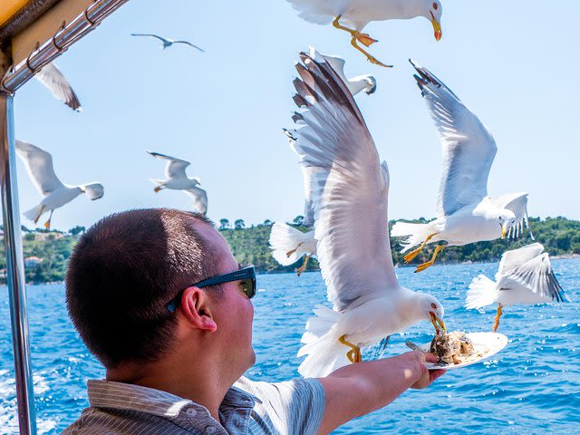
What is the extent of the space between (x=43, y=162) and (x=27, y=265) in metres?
14.2

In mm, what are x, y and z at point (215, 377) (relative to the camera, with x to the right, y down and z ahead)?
(-65, 139, 542)

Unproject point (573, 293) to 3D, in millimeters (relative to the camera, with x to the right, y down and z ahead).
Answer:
(5334, 1425, 11620)

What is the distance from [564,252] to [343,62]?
2943 millimetres

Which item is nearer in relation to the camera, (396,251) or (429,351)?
(429,351)

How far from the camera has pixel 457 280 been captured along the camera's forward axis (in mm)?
12266

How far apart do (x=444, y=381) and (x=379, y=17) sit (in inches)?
212

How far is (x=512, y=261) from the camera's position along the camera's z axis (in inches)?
96.1

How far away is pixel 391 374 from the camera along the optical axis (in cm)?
87

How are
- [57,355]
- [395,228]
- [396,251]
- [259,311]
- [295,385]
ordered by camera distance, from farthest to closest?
[259,311], [57,355], [396,251], [395,228], [295,385]

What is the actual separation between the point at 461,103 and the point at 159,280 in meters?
1.96

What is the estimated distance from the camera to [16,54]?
1.31 metres

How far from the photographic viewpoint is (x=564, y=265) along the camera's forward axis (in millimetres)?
22134

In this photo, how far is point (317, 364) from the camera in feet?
5.02

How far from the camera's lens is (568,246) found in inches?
171

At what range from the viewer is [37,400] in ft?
18.0

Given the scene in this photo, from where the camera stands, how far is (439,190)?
2165 millimetres

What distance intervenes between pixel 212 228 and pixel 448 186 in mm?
1738

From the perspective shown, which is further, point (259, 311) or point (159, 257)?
point (259, 311)

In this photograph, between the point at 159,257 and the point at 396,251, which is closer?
the point at 159,257

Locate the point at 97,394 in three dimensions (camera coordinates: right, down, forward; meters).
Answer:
(-0.15, 0.14, 0.49)

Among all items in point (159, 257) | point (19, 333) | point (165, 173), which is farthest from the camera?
point (165, 173)

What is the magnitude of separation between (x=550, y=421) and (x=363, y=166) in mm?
3920
